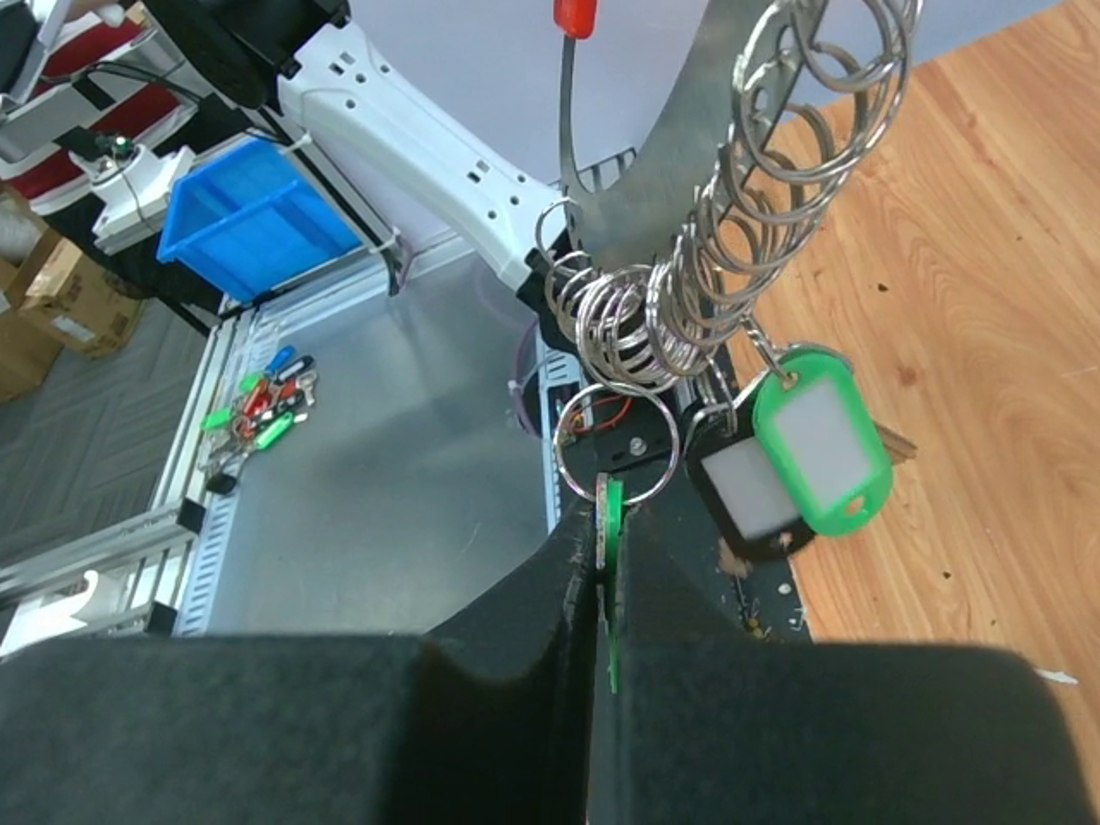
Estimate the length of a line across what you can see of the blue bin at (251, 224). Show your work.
Real size: about 18.2 cm
Edge pixels: (213, 162), (277, 284)
Size in pixels = sqrt((277 - 213)^2 + (284 - 162)^2) = 138 px
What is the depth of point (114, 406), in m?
2.624
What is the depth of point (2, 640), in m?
0.764
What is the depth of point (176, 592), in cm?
68.0
